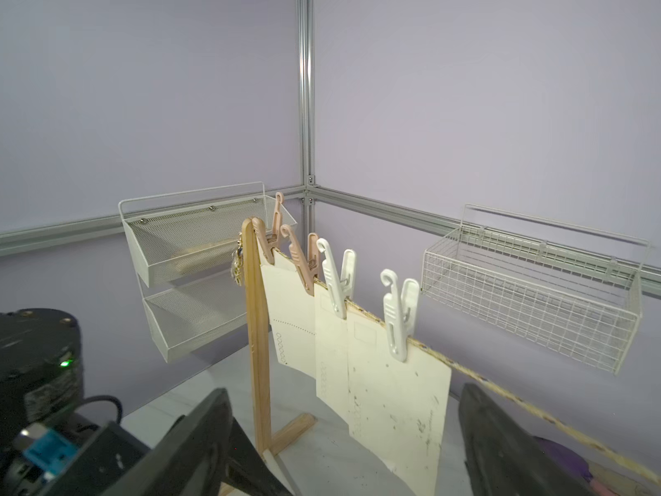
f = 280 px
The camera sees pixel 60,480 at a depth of 107 millimetres.
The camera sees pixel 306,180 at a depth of 868 millimetres.
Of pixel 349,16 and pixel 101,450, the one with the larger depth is pixel 349,16.
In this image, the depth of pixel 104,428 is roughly 120 millimetres.
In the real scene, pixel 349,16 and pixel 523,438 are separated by 792 millimetres, point to point.
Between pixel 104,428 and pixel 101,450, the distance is 7 millimetres.
